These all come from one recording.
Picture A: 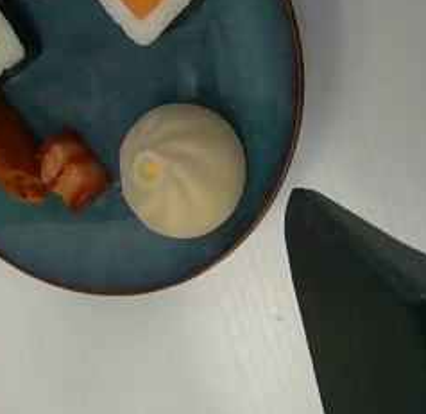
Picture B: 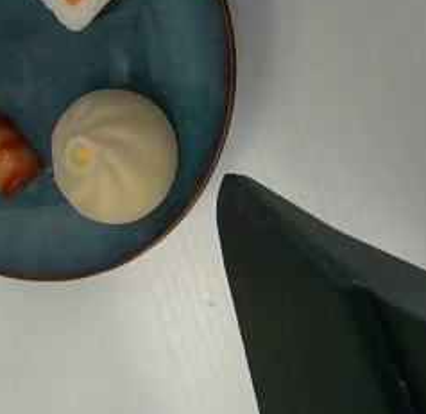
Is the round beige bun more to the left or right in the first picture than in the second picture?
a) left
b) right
b) right
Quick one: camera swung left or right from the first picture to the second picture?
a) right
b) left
a) right
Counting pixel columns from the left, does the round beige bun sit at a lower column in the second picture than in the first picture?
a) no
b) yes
b) yes
